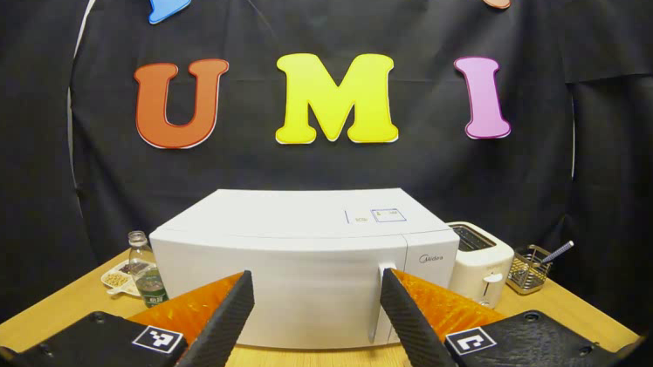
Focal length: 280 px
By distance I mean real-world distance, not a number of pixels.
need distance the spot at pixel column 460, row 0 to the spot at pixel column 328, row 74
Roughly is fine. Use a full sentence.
Measured point to point, the spot at pixel column 460, row 0 and the spot at pixel column 328, row 74 are 561mm apart.

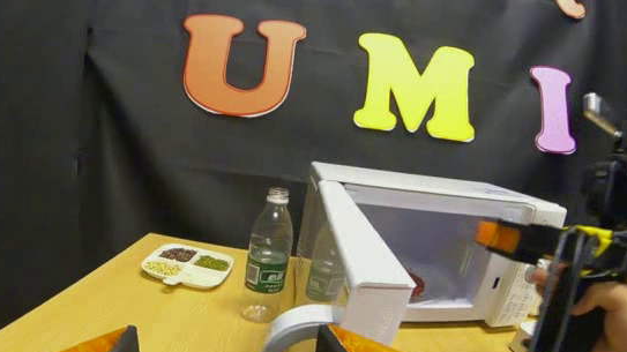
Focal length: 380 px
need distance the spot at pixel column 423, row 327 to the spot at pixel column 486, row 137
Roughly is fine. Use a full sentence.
Measured point to point, the spot at pixel column 423, row 327 and the spot at pixel column 486, row 137 are 642mm apart.

